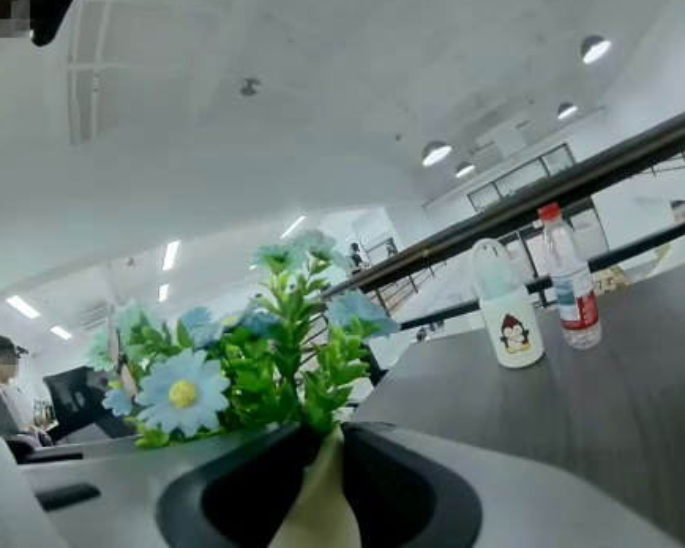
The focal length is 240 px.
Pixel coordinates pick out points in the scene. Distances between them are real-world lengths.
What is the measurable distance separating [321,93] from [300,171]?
3.648 ft

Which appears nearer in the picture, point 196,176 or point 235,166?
point 196,176

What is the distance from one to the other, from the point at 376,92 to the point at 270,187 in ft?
7.18

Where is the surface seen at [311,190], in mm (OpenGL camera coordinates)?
(-421, 1190, -3301)

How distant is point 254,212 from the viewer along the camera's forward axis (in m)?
2.59

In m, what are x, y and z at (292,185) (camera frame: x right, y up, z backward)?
(-0.644, 1.186, -3.067)

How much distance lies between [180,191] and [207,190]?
0.933 ft

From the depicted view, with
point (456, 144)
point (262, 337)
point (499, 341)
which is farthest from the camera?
point (456, 144)

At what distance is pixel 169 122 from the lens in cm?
202.2

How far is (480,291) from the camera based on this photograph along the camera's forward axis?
1.218 ft

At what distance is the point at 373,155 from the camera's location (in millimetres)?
4418

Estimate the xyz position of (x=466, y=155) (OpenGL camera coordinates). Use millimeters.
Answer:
(3062, 2953, -5383)

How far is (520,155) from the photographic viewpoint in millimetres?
4903

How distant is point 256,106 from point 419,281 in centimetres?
422.3

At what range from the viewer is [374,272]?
813 millimetres

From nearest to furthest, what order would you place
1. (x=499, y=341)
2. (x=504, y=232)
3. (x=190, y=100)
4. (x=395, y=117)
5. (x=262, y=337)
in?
(x=262, y=337) < (x=499, y=341) < (x=504, y=232) < (x=190, y=100) < (x=395, y=117)

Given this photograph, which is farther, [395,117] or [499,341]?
[395,117]

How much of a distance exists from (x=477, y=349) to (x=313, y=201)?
311.6 centimetres

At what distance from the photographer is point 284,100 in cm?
274.1

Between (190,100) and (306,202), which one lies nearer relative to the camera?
(190,100)

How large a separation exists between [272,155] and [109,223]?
2.08m

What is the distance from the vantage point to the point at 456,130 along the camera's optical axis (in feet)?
14.95

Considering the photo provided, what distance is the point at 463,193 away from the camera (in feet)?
19.89
